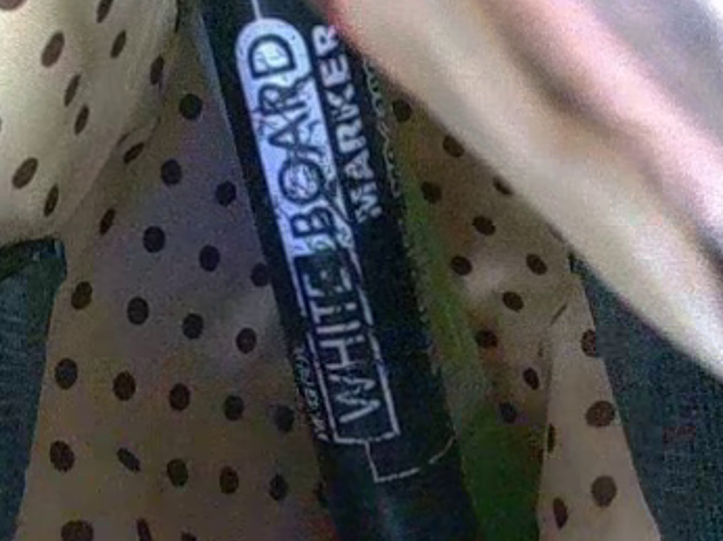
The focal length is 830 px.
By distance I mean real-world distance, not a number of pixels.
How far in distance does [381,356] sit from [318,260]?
0.016m

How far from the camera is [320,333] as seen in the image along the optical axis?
10.6 centimetres

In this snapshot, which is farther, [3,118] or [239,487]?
[239,487]

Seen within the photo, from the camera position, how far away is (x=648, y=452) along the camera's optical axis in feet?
0.283

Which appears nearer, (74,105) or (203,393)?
(74,105)

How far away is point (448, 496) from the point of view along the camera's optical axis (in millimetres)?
117

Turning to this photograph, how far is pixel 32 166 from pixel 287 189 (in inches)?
1.17

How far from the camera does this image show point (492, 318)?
146mm

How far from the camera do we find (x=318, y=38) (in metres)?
0.094

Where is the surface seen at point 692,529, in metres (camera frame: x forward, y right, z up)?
(0.078, 0.029, -0.023)

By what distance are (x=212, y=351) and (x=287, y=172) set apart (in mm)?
43

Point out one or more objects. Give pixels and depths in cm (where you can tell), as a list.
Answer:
- black whiteboard marker (312,297): 10.5 cm
- green marker (490,410)

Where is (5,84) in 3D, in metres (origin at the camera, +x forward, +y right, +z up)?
(0.079, -0.036, 0.019)

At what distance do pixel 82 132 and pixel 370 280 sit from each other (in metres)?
0.041

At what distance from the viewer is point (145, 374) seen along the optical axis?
12.4cm

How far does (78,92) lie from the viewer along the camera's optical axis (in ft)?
0.304

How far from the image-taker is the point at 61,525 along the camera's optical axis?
0.107 meters
